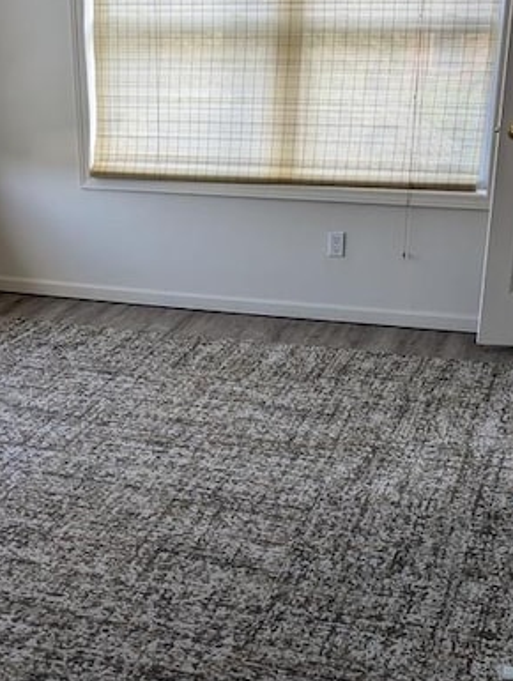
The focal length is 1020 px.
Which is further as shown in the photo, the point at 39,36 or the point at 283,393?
the point at 39,36

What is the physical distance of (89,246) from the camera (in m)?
5.09

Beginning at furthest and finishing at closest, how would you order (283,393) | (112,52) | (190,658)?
1. (112,52)
2. (283,393)
3. (190,658)

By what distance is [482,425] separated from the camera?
3.70m

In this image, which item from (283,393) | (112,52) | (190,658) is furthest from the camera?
(112,52)

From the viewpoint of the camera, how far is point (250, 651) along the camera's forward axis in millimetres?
2400

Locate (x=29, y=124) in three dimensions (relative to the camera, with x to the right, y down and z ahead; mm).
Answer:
(-1102, -1038, 4995)

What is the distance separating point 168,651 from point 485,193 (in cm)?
278

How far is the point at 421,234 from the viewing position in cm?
463

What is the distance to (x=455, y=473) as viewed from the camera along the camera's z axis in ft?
10.9

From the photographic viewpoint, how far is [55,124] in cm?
495

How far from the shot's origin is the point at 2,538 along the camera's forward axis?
288 cm

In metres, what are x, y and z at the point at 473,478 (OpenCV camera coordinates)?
(0.69, 0.44, 3.29)

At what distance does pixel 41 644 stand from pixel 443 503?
1.33m

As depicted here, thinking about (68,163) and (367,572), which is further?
(68,163)

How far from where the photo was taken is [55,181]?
199 inches

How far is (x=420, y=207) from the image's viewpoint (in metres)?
4.59

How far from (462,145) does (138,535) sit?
244cm

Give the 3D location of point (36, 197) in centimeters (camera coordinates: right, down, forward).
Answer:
(-109, -71, 509)

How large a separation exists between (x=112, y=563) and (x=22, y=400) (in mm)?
1266

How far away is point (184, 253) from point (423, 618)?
2.78 metres

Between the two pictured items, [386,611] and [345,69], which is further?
[345,69]

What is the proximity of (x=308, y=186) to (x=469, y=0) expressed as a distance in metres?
1.00
